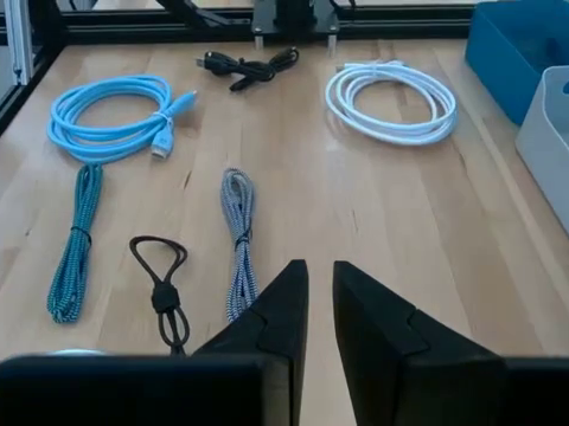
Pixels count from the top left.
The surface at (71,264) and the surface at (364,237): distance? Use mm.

250

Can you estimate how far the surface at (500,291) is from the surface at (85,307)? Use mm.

334

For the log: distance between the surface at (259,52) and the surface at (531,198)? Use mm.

399

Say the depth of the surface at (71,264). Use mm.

317

